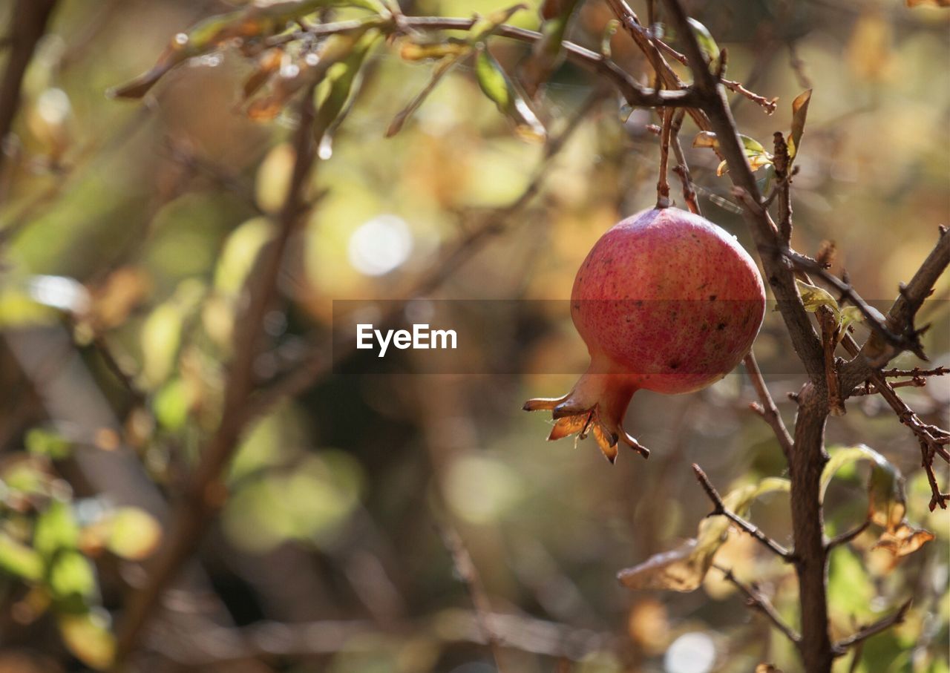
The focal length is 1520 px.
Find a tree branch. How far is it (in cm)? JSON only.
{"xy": [767, 405], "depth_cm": 54.6}
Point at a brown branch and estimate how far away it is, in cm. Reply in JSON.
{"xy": [234, 411], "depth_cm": 87.4}
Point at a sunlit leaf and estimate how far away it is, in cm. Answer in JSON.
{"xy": [699, 547], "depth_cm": 55.9}
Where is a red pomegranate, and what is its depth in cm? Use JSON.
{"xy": [655, 318], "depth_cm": 48.2}
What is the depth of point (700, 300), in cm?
47.7
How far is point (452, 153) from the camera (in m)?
1.027
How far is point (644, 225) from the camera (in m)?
0.486
